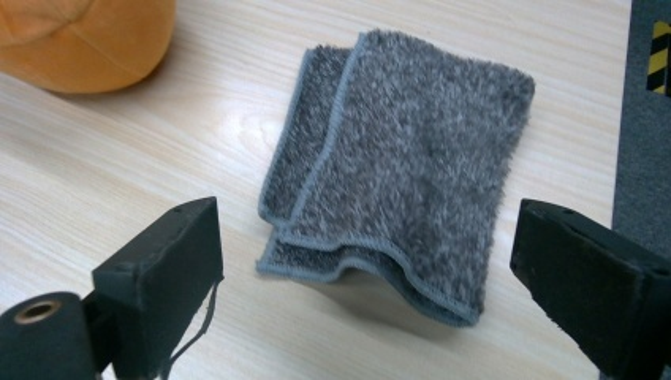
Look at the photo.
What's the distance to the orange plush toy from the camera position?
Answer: Estimated at 17.4 cm.
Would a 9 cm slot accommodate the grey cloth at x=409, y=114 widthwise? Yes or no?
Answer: no
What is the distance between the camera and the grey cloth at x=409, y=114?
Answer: Approximately 17.9 cm.
